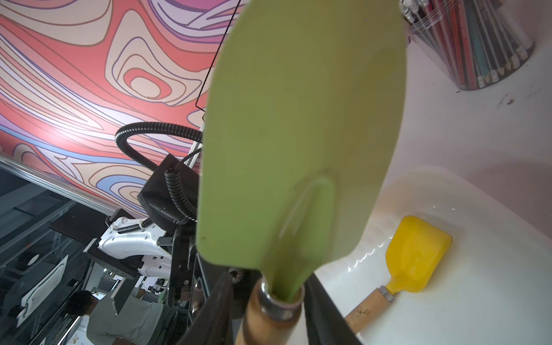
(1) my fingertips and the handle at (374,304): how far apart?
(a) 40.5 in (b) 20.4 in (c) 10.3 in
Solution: (c)
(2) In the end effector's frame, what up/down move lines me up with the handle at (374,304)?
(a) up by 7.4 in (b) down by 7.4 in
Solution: (b)
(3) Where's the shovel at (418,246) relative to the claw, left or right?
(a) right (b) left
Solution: (a)
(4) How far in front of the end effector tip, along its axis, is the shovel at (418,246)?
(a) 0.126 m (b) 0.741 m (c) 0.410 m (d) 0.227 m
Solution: (a)
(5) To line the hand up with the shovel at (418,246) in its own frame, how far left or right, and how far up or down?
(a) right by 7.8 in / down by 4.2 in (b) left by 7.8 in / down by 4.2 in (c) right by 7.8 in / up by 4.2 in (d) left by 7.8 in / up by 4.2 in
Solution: (a)
